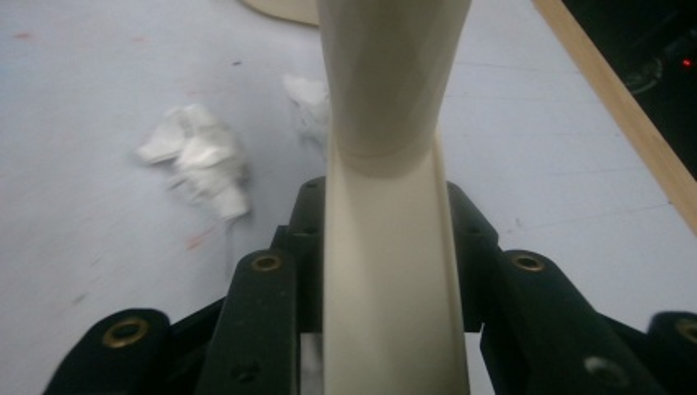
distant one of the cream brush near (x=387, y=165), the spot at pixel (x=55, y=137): The spot at pixel (x=55, y=137)
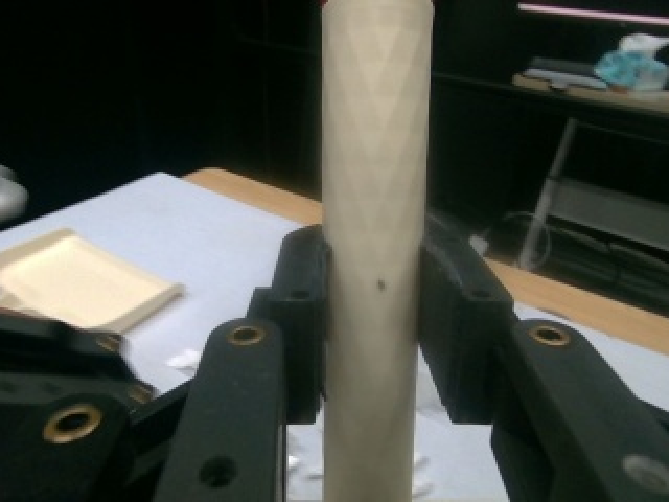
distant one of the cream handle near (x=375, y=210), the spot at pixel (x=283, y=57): The spot at pixel (x=283, y=57)
